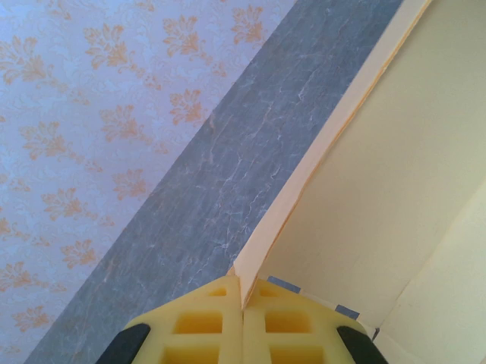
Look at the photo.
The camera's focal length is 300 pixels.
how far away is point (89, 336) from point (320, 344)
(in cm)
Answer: 44.1 centimeters
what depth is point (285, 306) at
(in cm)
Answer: 7.2 centimeters
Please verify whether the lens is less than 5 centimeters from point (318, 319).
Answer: No
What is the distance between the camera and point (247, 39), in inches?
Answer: 16.6 inches
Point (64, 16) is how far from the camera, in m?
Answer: 0.333 meters
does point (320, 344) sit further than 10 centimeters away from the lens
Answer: No
